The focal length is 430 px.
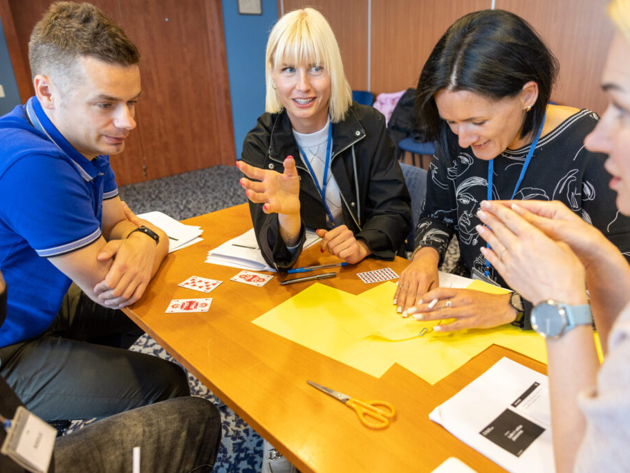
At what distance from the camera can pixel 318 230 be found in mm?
1506

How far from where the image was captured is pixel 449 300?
3.57 feet

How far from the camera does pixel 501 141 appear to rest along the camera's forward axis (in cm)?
128

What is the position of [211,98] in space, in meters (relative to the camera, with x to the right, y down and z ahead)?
(-1.32, -1.76, 5.54)

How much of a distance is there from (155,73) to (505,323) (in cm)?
498

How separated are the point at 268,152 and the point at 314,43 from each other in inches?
17.4

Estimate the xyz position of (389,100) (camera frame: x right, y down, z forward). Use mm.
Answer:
(795, -1446, 4534)

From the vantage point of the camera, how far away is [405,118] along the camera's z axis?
161 inches

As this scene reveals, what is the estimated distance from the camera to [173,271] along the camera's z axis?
146 cm

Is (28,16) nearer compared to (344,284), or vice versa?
(344,284)

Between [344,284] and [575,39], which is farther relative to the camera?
[575,39]

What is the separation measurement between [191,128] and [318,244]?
14.3ft

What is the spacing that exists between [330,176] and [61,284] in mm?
1048

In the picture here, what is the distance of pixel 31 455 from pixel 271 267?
2.93 feet

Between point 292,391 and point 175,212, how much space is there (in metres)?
3.61

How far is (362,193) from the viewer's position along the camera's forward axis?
6.04 ft

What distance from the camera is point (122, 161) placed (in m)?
4.94

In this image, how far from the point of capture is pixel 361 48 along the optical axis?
491 centimetres

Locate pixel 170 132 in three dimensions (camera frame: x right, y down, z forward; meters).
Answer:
(-1.75, -1.26, 5.28)

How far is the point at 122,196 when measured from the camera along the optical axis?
4741mm

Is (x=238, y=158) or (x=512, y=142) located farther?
(x=238, y=158)

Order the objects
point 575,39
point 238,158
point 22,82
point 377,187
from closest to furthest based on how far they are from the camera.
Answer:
point 377,187
point 575,39
point 22,82
point 238,158

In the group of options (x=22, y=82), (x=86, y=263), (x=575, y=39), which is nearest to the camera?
(x=86, y=263)
